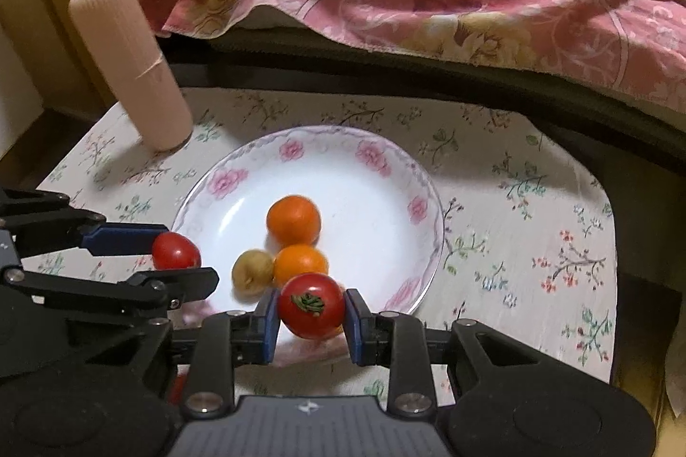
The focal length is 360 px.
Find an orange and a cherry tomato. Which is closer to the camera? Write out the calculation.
Orange: pixel (292, 218), depth ≈ 22.5 cm
Cherry tomato: pixel (311, 301), depth ≈ 12.8 cm
Comparison: 12.8 < 22.5
Closer: cherry tomato
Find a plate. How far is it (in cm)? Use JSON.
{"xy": [377, 200], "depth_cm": 24.9}
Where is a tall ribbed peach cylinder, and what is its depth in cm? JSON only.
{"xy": [107, 15], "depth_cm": 21.9}
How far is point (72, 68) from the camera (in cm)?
59.2
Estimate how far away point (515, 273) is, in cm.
20.3
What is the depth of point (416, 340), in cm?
8.1
